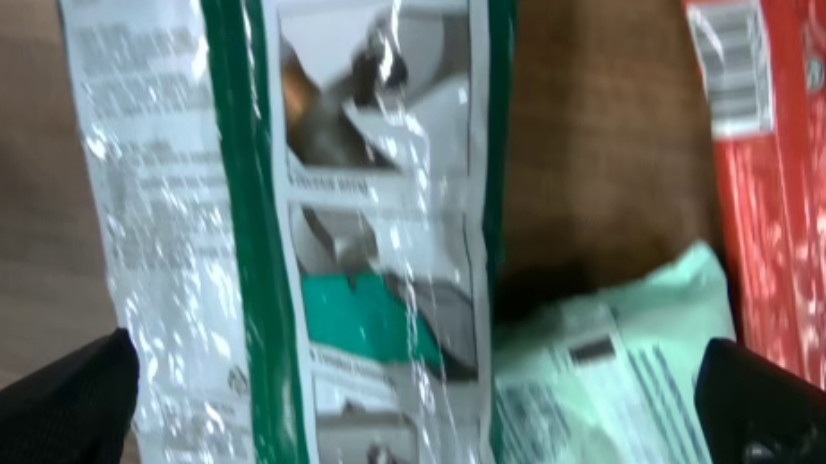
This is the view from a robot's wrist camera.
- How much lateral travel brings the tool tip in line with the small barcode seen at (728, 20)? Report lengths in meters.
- right by 0.073 meters
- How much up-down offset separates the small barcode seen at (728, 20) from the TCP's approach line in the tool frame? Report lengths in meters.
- up by 0.043 meters
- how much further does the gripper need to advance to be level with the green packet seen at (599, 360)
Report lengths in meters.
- 0.036 meters
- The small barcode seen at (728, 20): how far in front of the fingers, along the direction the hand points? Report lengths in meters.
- 0.065 meters
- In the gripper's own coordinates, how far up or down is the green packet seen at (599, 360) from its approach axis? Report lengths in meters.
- down by 0.034 meters
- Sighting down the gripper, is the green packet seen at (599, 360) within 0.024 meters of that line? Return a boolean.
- false
